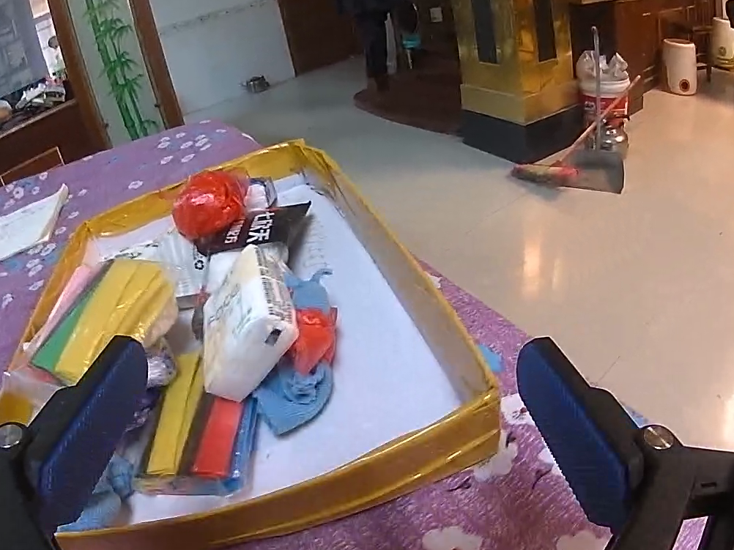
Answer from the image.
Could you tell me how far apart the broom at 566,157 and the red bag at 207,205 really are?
about 190.9 centimetres
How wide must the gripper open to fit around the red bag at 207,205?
about 4.5 centimetres
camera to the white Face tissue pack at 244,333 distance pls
about 17.2 centimetres
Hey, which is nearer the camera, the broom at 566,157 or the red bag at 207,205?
the red bag
